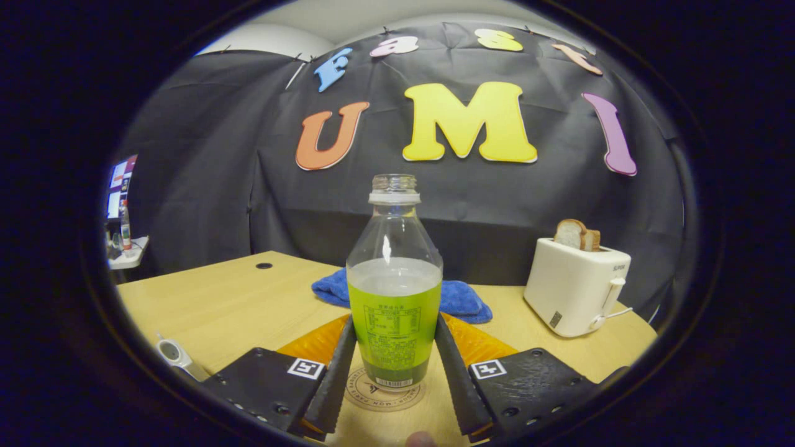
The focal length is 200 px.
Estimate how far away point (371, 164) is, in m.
0.559
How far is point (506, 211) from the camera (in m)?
0.422
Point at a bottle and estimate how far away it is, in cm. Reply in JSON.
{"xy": [393, 264], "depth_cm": 10.6}
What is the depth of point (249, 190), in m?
0.781
